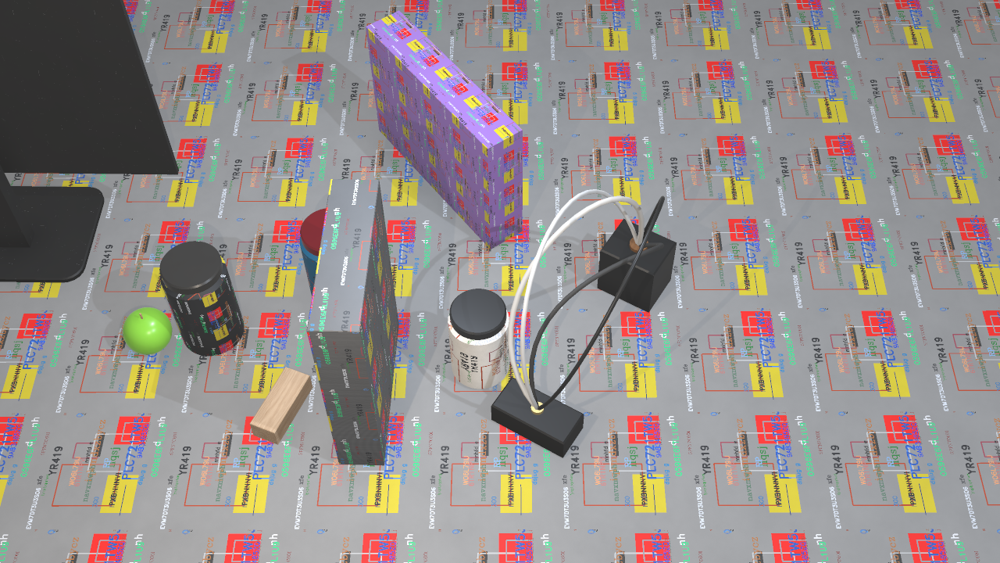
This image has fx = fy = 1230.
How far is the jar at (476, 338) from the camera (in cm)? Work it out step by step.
Physical span ~ 7.1 cm
Opposite edges: (449, 338), (507, 338)
Apparent span = 507 - 449 = 58 px
Distance = focal length * physical span / apparent span = 1230 * 7.1 / 58 = 150.6 cm
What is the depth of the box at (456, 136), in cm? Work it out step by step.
Physical span ~ 31.8 cm
Opposite edges: (367, 41), (522, 207)
Apparent span = sqrt((522 - 367)**2 + (207 - 41)**2) = 227 px
Distance = focal length * physical span / apparent span = 1230 * 31.8 / 227 = 172.3 cm
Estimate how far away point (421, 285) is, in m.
1.69
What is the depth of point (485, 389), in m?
1.59
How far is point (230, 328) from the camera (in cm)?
159.7
